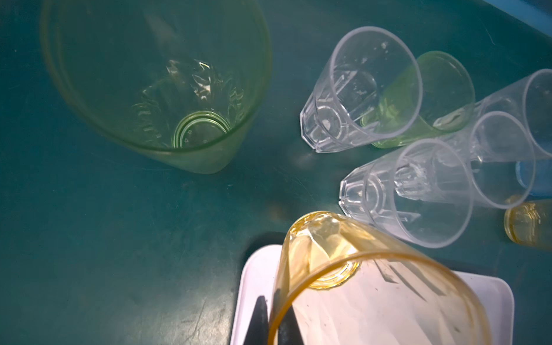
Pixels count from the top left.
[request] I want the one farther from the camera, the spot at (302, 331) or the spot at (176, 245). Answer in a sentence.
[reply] Depth comparison of the spot at (302, 331) and the spot at (176, 245): the farther is the spot at (176, 245).
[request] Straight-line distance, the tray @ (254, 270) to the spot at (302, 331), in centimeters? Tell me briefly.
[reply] Straight-line distance, the tray @ (254, 270) to the spot at (302, 331): 11.7 centimetres.
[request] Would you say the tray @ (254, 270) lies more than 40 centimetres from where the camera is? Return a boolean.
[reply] false
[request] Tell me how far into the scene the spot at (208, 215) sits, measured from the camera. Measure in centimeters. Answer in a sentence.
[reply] The spot at (208, 215) lies at roughly 20.4 centimetres from the camera.
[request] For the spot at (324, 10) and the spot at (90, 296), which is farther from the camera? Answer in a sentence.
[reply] Of the spot at (324, 10) and the spot at (90, 296), the one farther from the camera is the spot at (324, 10).
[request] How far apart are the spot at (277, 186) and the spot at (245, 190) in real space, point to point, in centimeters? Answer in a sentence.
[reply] The estimated distance from the spot at (245, 190) to the spot at (277, 186) is 3.7 centimetres.
